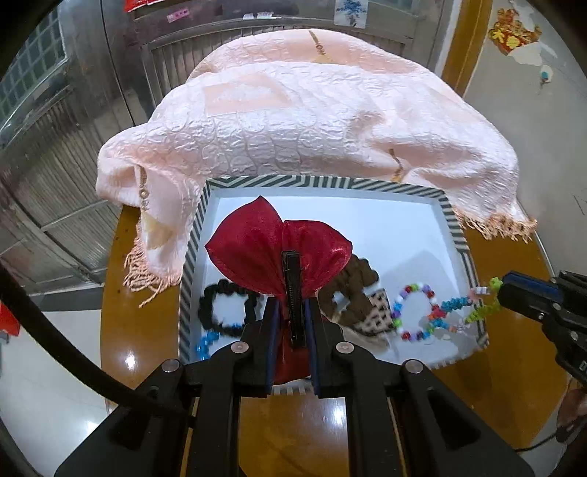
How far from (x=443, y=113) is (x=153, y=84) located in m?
0.581

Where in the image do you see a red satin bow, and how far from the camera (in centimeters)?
(279, 253), 11.8 centimeters

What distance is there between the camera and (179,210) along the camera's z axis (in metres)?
0.236

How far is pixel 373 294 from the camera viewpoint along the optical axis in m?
0.224

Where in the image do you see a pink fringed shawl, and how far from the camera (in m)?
(312, 117), 0.220 m

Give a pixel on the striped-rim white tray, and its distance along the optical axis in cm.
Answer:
[330, 184], 26.9 cm

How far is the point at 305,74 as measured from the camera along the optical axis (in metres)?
0.273

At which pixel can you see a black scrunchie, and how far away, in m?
(224, 308), 0.217 m

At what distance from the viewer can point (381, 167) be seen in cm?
28.4

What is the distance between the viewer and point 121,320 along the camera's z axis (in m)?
0.203

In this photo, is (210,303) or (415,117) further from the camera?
(415,117)

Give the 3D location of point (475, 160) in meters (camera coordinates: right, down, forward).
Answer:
(0.272, -0.129, 0.239)

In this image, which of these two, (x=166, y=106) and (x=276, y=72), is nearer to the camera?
(x=166, y=106)

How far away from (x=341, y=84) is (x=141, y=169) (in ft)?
1.005

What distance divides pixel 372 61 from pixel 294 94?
9.48 inches

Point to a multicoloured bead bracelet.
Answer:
[418,312]

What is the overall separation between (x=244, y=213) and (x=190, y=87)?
0.939 feet

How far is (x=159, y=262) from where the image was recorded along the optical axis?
0.219 metres

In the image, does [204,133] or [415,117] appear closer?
[204,133]

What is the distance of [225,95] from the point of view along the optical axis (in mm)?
214

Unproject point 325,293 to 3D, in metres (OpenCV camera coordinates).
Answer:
(0.029, 0.045, 0.210)

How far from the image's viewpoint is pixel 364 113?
0.249 meters
